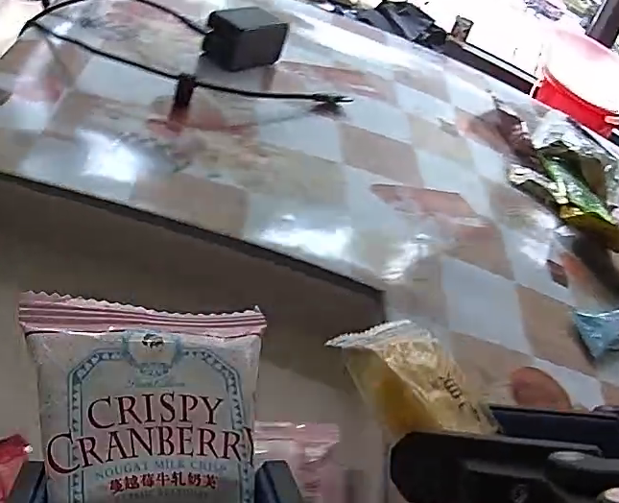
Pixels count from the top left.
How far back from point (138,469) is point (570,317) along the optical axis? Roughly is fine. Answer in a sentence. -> Point (570,317) is farther from the camera than point (138,469) by 300 millimeters.
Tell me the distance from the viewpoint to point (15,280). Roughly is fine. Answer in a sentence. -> Point (15,280) sits 244 millimeters from the camera.
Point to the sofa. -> I'd need a view that shows the sofa, and this one doesn't.
